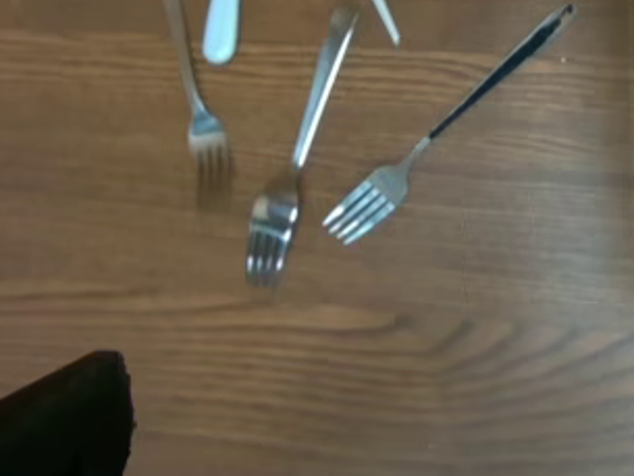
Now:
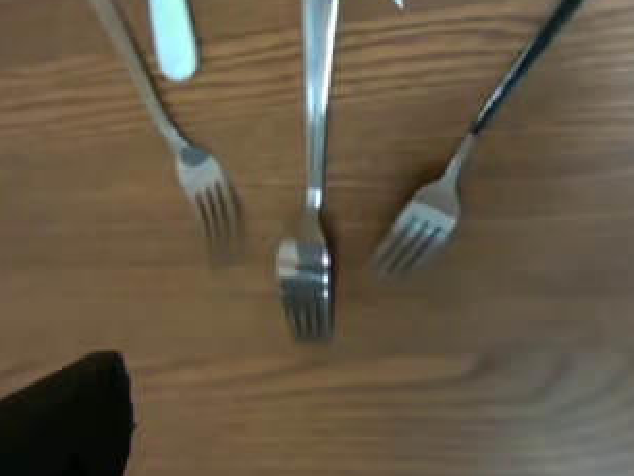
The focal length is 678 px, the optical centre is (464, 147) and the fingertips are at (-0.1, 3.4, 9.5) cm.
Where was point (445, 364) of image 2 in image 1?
[368, 317]
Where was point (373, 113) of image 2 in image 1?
[357, 113]
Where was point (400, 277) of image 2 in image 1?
[346, 240]
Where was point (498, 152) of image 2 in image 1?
[444, 155]
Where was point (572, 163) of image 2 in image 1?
[496, 171]
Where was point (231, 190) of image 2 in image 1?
[229, 153]
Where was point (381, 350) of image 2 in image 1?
[317, 299]
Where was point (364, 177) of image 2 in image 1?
[339, 159]
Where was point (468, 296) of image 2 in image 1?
[398, 262]
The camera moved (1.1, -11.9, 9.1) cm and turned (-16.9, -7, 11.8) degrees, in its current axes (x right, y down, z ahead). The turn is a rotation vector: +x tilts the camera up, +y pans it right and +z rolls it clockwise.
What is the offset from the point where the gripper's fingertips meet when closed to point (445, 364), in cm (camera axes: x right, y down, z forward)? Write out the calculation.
Match in image 1: (368, 317)
Lens distortion: small
Without the rotation = (368, 317) rotated by (16.9, 7, -11.8) degrees = (468, 121)
Shift in y = 121 - 364 = -243 px
Pixels from centre = 121 - 147 = -26 px
Depth = (focal length × move down - pixels from centre × move ahead) / shift = (678 × (-11.9) - (-26) × 9.1) / (-243) = (-8068.2 - (-236.6)) / (-243) = -7831.6 / (-243) = 32.2 cm
Right of the camera = (x - centre x) × depth / focal length = (445 - 464) × 32.2 / 678 = -0.9 cm
Down from the camera = (y - centre y) × depth / focal length = (364 - 147) × 32.2 / 678 = 10.3 cm
From the fingertips = (right, down, depth) - fingertips = (-0.9, 10.3, 32.2) - (-0.1, 3.4, 9.5) = (-0.8, 6.9, 22.7) cm
If I closed now, would that point be between the fingertips? no
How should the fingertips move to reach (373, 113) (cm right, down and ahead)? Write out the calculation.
Match in image 1: (357, 113)
Lens distortion: small
Without the rotation = (357, 113) rotated by (16.9, 7, -11.8) degrees = (411, -78)
Shift in y = -78 - 113 = -191 px
Pixels from centre = -78 - 147 = -225 px
Depth = (focal length × move down - pixels from centre × move ahead) / shift = (678 × (-11.9) - (-225) × 9.1) / (-191) = (-8068.2 - (-2047.5)) / (-191) = -6020.7 / (-191) = 31.5 cm
Right of the camera = (x - centre x) × depth / focal length = (373 - 464) × 31.5 / 678 = -4.2 cm
Down from the camera = (y - centre y) × depth / focal length = (113 - 147) × 31.5 / 678 = -1.6 cm
From the fingertips = (right, down, depth) - fingertips = (-4.2, -1.6, 31.5) - (-0.1, 3.4, 9.5) = (-4.1, -5.0, 22.0) cm
If I closed now, would that point be between the fingertips? no
